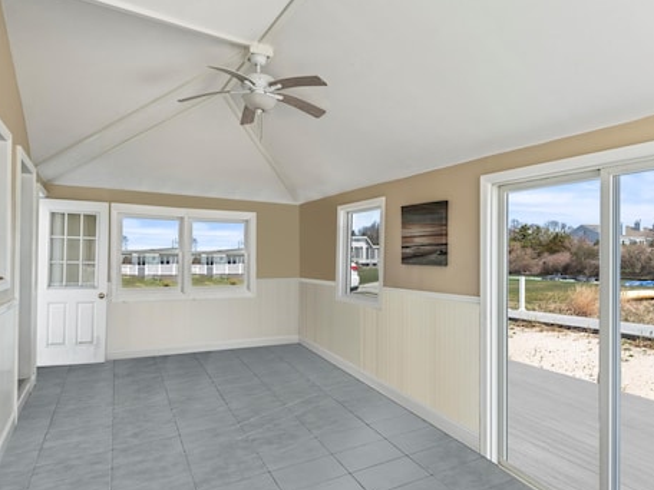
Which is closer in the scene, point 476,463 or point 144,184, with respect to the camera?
point 476,463

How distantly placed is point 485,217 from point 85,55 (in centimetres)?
335

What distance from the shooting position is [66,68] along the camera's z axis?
3169 millimetres

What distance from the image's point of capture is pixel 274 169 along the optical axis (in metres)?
5.58

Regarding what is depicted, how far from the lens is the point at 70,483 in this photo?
2403 millimetres

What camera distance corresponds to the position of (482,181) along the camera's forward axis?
299 cm

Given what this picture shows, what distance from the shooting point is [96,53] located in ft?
9.90

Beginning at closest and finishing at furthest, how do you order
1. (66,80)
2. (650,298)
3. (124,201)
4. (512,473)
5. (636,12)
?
(636,12), (650,298), (512,473), (66,80), (124,201)

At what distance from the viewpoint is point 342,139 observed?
3.96 metres

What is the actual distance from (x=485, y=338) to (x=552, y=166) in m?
1.29

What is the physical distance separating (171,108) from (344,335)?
3302 mm

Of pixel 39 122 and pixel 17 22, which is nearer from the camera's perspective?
pixel 17 22

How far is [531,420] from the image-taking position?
3263mm

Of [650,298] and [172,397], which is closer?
[650,298]

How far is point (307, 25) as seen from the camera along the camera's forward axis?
9.00 feet

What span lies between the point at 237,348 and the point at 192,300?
3.29ft

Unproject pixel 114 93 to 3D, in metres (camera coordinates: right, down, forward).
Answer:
(-1.97, -1.39, 3.57)

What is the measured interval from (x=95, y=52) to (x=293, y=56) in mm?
1530

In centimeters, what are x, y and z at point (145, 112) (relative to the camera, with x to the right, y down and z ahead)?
(-186, -135, 396)

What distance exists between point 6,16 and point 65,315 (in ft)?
11.5

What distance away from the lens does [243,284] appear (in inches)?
241

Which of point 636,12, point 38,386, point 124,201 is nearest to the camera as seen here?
point 636,12

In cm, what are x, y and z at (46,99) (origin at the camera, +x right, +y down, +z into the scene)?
(-253, -131, 347)
